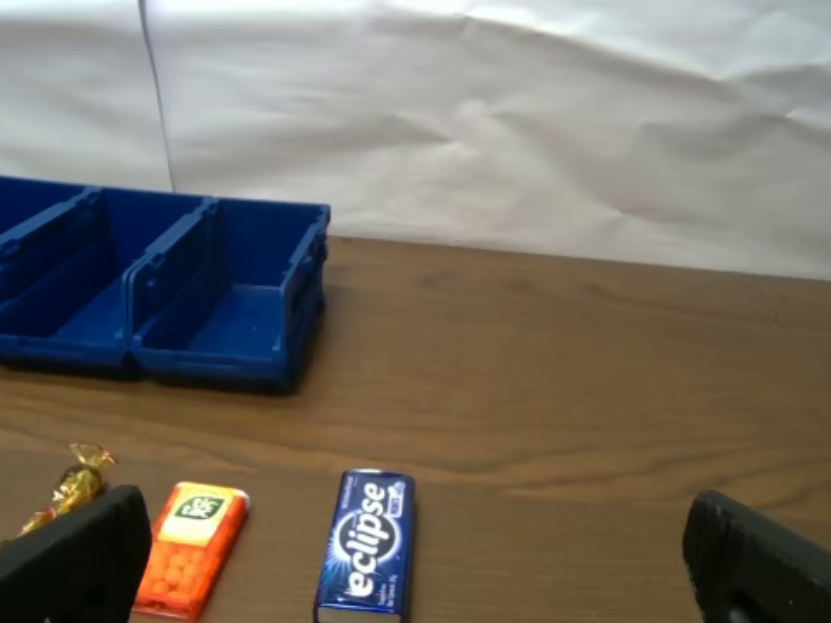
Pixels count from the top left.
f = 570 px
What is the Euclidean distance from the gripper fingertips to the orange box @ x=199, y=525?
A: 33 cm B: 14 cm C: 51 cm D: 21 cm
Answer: D
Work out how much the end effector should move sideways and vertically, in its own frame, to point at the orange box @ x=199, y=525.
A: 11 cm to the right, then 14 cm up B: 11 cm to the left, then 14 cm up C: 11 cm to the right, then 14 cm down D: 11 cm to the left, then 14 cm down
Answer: D
